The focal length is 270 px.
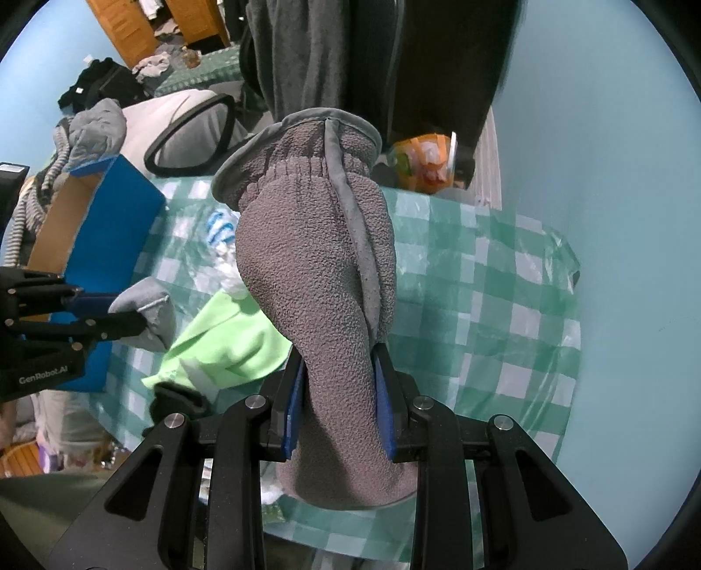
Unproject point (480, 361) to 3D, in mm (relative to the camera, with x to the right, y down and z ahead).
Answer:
(129, 71, 216)

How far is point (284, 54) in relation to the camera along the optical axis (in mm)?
393

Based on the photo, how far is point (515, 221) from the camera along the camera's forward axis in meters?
0.250

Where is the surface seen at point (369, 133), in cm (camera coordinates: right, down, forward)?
(1.6, -7.8, 12.5)

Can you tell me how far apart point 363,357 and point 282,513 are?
0.748 ft

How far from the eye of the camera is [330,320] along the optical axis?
102mm

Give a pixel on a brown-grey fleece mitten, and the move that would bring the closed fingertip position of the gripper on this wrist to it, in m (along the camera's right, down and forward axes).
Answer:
[316, 262], offset (-0.010, -0.045, -0.025)

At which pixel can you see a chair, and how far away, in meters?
[192,127], 0.911 meters

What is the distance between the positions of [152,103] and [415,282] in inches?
64.23

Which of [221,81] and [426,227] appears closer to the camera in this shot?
[426,227]

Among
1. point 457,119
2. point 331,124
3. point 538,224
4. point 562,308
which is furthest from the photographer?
point 457,119

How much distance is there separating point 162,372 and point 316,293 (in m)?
0.246

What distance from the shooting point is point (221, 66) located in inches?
43.24

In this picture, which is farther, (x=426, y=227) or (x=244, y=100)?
(x=244, y=100)

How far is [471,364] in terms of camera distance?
217 millimetres

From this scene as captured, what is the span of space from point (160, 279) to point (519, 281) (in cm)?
41.4

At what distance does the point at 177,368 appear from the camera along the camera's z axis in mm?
235

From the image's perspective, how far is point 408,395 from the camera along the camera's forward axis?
0.082 metres

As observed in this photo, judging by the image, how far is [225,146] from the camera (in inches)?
26.01
